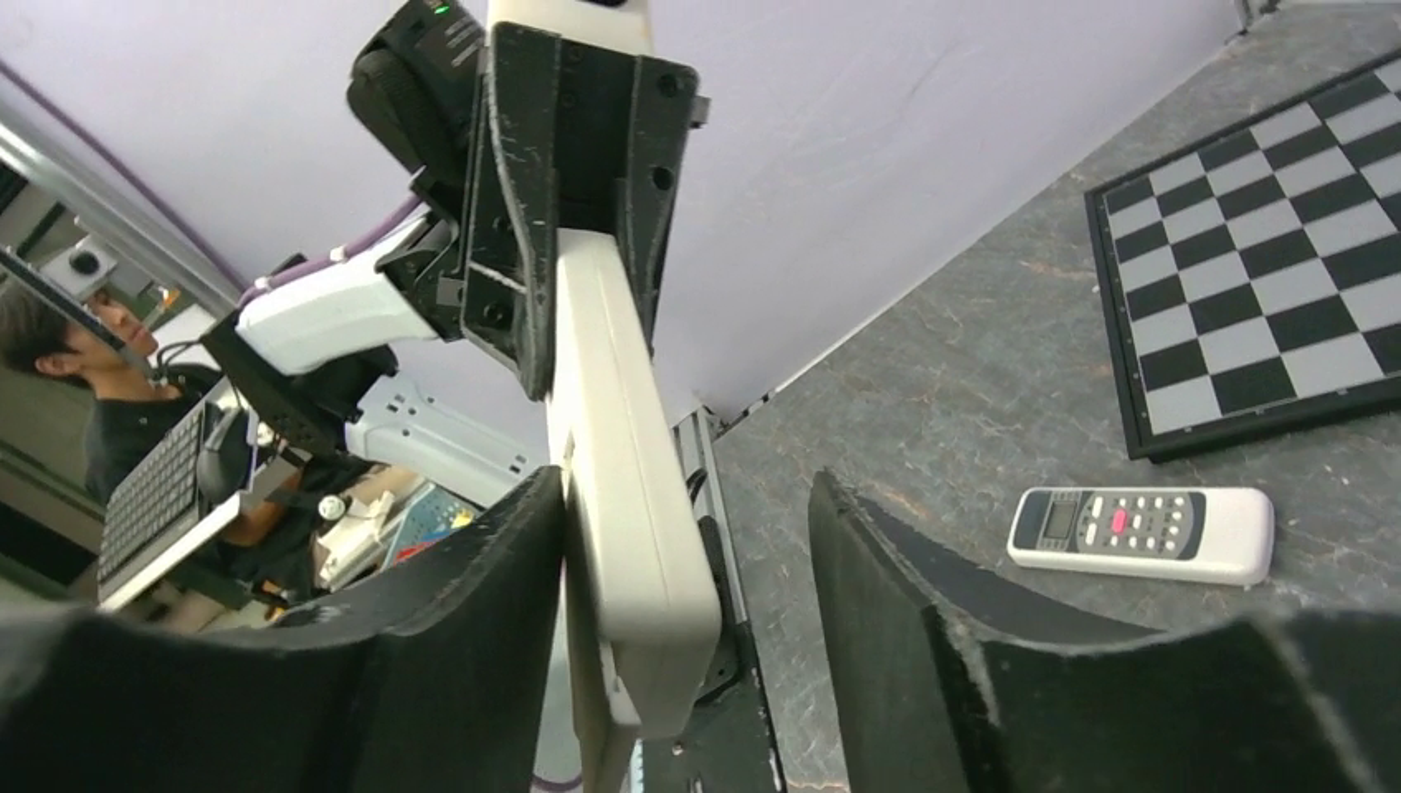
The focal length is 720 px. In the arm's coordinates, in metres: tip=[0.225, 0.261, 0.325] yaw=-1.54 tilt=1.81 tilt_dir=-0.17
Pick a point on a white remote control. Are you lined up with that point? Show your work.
White remote control: pixel (1150, 532)
Spot straight below the gripper: (689, 479)
Error right in the image ≈ 0.086 m
Error up in the image ≈ 0.174 m, after correcting for the viewing angle (in raw pixels, the point is below the landing spot)
Image right, in the arm's axes = (cos(yaw), sin(yaw)) = (cos(-1.54), sin(-1.54)) = (0.031, -1.000)
Image up, in the arm's axes = (-sin(yaw), cos(yaw)) = (1.000, 0.031)
Move = error right × image right + error up × image up = 0.086 × (0.031, -1.000) + 0.174 × (1.000, 0.031) = (0.177, -0.081) m
New position = tip + move = (0.225, 0.261) + (0.177, -0.081) = (0.402, 0.180) m
Distance to move = √(0.177² + (-0.081)²) = 0.195 m
Lined up (within 0.02 m)? 0.195 ≥ 0.02, so no
